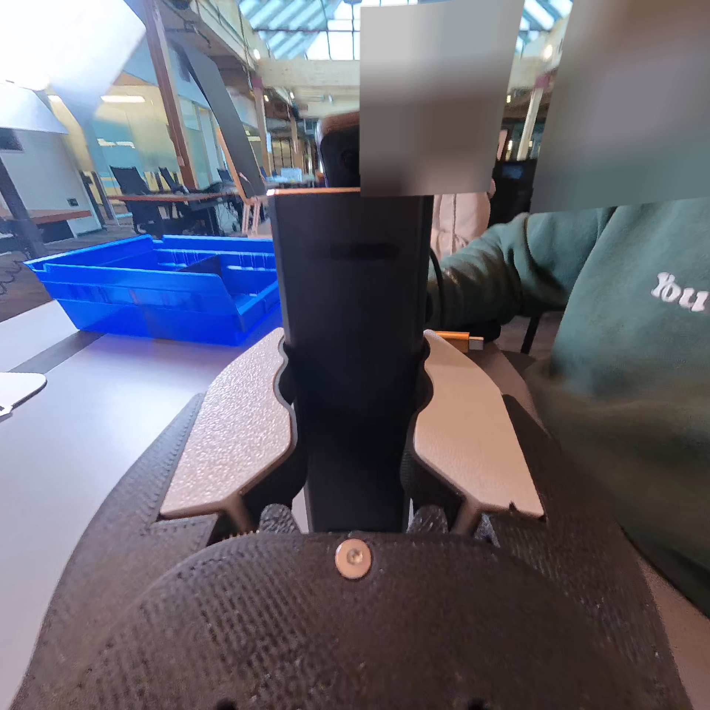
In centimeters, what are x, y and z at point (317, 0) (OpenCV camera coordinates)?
(-58.9, -551.6, 463.1)

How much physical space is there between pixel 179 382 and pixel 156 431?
0.075m

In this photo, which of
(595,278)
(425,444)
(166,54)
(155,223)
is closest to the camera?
(425,444)

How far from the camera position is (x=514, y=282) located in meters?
0.387

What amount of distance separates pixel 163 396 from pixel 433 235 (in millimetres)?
1012

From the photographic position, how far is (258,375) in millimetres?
98

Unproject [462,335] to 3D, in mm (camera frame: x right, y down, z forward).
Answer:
(84, -15, 232)

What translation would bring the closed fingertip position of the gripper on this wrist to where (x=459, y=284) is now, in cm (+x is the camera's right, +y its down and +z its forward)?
(13.0, -7.8, 22.5)

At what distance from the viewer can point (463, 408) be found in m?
0.086

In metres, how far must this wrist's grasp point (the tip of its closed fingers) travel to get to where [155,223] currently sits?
3.853

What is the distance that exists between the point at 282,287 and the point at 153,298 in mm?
369

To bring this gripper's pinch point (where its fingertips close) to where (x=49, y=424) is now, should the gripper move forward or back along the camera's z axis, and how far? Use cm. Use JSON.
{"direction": "forward", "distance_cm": 13.7}

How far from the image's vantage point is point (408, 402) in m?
0.113

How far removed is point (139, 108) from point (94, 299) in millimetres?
6400

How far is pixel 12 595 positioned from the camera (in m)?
0.167

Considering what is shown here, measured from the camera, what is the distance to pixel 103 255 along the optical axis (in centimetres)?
47.8

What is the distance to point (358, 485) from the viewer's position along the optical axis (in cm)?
12.7

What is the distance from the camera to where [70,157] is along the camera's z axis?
4680 mm

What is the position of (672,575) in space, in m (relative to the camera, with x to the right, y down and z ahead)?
(0.179, 0.124, 0.168)

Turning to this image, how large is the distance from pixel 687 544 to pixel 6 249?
2.371 meters

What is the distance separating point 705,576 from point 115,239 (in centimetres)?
622.3

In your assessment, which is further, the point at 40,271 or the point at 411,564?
the point at 40,271

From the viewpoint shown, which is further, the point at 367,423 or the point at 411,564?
the point at 367,423

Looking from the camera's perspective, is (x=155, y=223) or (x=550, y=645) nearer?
(x=550, y=645)

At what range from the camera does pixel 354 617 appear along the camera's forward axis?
0.043 meters

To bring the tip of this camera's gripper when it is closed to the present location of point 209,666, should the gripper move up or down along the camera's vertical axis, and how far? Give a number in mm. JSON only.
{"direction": "down", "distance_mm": 50}

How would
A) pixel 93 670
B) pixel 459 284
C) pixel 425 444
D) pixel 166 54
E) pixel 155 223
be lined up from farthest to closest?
1. pixel 166 54
2. pixel 155 223
3. pixel 459 284
4. pixel 425 444
5. pixel 93 670
